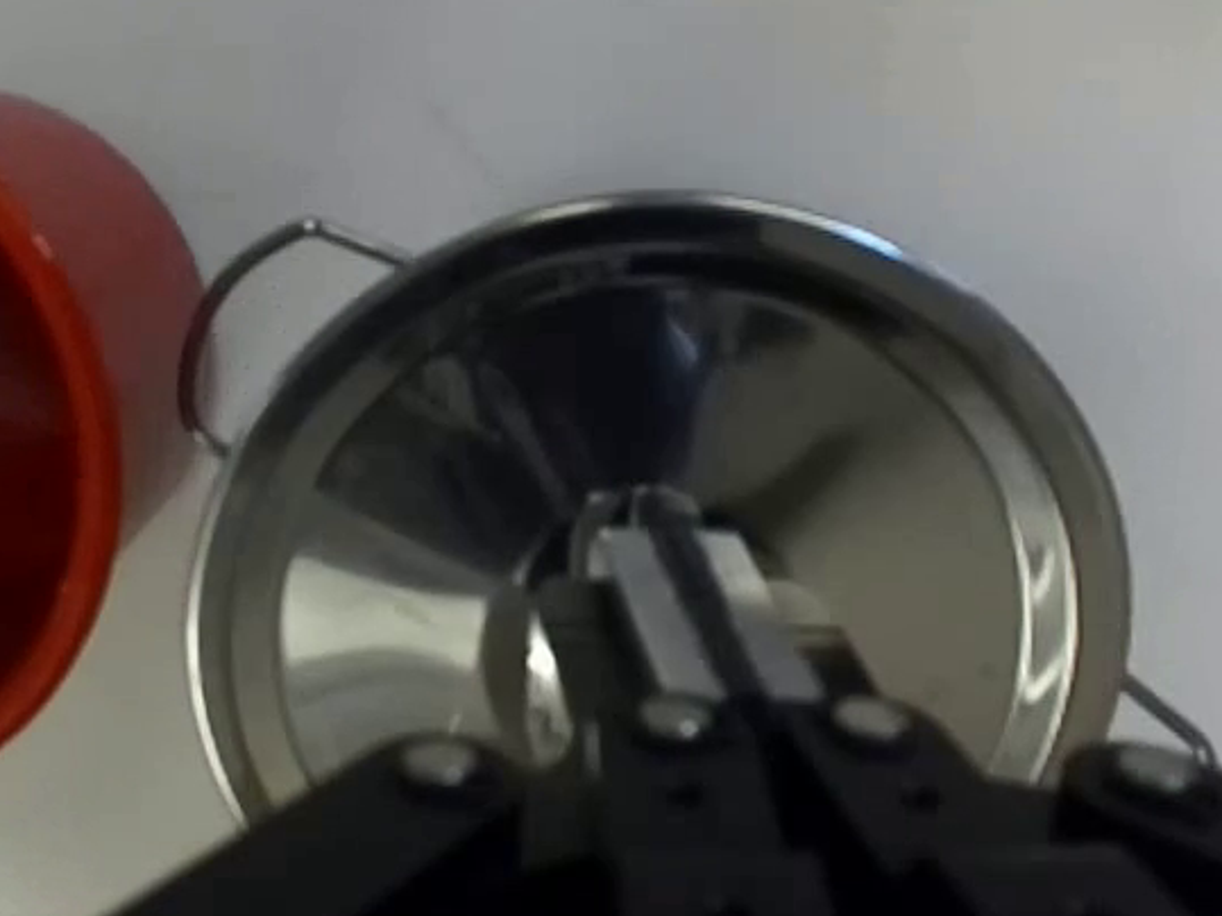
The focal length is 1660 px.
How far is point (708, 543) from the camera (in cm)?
16.5
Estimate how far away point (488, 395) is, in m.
0.178
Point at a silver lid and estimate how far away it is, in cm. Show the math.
Location: (849, 429)
Endpoints: (200, 519), (1108, 472)
Size in the image = √((1108 − 200)² + (519 − 472)²) = 909 px
Real size ≈ 9.6 cm
Distance from the camera = focal length × real size ÷ size in the image = 1660 × 9.6 ÷ 909 = 17.5 cm
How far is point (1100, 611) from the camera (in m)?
0.180
